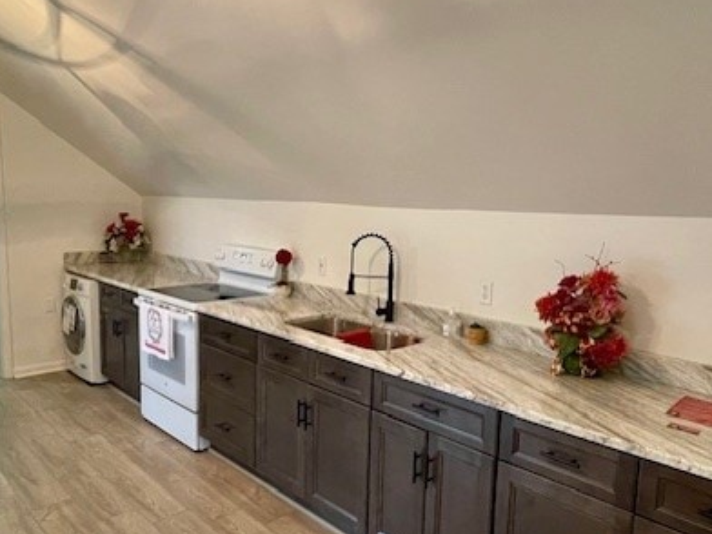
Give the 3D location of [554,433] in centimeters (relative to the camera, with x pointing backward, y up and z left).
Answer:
(-156, -51, -62)

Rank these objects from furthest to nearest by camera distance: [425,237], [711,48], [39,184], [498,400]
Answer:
[39,184] → [425,237] → [498,400] → [711,48]

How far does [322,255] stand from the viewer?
3.35m

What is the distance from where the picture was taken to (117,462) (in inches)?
126

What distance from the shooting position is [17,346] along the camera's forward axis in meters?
4.68

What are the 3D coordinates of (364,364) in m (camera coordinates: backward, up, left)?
(-2.16, -0.40, -0.05)

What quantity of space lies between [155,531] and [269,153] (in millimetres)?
1947

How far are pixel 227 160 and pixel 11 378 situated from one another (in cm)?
280

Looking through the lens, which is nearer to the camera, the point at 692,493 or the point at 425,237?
the point at 692,493

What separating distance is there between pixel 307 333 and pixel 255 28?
4.35ft

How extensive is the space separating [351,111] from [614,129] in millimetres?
1105

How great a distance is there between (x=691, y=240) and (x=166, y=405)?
313cm

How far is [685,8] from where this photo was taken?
1.21 metres

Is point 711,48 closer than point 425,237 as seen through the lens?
Yes

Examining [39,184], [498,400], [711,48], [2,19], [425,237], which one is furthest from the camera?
[39,184]

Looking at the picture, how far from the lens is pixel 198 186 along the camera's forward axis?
4181mm

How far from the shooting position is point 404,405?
2.05m

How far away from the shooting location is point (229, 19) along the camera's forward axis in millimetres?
2161

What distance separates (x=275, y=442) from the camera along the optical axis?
2735 millimetres

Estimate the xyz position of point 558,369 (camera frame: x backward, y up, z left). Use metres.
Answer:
(-1.93, -0.39, -0.78)

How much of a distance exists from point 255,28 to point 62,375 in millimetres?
3799

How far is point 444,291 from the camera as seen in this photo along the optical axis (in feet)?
8.68

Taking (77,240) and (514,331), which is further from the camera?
(77,240)
